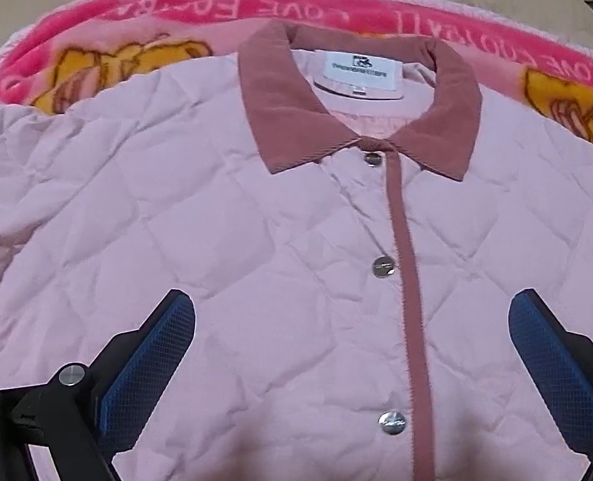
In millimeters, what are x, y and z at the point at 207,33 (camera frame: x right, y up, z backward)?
(-114, 241, -405)

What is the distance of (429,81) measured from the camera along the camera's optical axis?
34.6cm

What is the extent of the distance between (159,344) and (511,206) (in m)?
0.269

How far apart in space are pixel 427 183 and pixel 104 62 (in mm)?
387

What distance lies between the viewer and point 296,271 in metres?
0.237

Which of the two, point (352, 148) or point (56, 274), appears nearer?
point (56, 274)

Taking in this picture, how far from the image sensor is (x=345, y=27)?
0.422 metres

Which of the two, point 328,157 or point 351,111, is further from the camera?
point 351,111

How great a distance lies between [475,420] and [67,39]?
0.578m

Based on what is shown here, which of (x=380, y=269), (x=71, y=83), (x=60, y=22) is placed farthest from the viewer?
(x=60, y=22)

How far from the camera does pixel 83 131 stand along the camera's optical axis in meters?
0.285

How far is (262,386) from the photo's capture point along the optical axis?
20.4 cm

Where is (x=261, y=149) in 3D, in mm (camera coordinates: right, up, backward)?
(-27, 67, -285)

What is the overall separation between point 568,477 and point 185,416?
22.8 cm

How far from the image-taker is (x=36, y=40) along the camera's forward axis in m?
0.395

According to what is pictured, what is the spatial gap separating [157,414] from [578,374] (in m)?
0.203

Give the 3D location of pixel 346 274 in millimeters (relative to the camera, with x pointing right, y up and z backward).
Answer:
(31, -21, -238)

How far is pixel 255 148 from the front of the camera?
11.23 inches

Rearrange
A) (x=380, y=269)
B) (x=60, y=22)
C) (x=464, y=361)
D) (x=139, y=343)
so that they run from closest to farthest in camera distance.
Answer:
(x=139, y=343) → (x=464, y=361) → (x=380, y=269) → (x=60, y=22)

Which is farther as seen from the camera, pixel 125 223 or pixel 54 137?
pixel 54 137

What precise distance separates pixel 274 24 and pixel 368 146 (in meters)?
0.179

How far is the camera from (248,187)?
26.8cm

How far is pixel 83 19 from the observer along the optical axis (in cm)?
42.1
